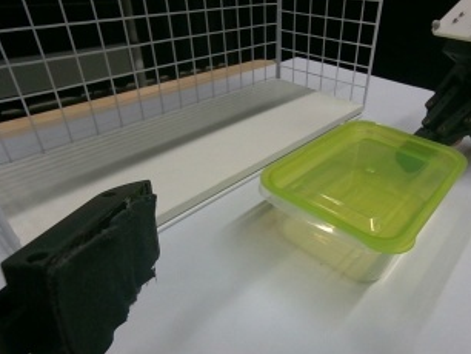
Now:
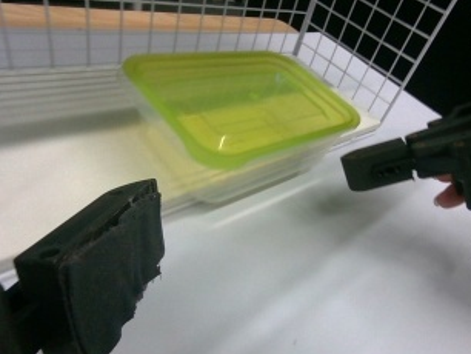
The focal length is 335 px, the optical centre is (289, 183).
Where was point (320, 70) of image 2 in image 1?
[302, 81]
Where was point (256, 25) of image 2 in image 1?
[239, 69]
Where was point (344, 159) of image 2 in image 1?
moved
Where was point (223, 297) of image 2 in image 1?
[258, 245]
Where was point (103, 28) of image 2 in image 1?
[122, 103]
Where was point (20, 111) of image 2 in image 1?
[83, 165]
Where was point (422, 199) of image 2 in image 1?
hidden
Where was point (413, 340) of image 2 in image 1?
[420, 242]
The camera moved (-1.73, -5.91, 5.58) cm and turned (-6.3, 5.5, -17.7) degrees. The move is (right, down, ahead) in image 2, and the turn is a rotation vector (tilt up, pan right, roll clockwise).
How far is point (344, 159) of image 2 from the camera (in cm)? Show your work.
In image 1: it moved, so can't triangulate
Depth ≈ 20.9 cm
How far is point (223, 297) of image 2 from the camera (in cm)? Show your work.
In image 1: (258, 245)
Lens distortion: small
With the camera's turn undone = (258, 245) rotated by (6.3, -5.5, 17.7) degrees = (214, 191)
Shift in y = 191 − 297 = -106 px
Pixels from centre = 191 − 183 = 8 px
Depth = (focal length × move down − pixels from centre × move ahead) ÷ shift = (335 × (-5.91) − 8 × 5.58) ÷ (-106) = (-1979.85 − 44.64) ÷ (-106) = -2024.49 ÷ (-106) = 19.1 cm
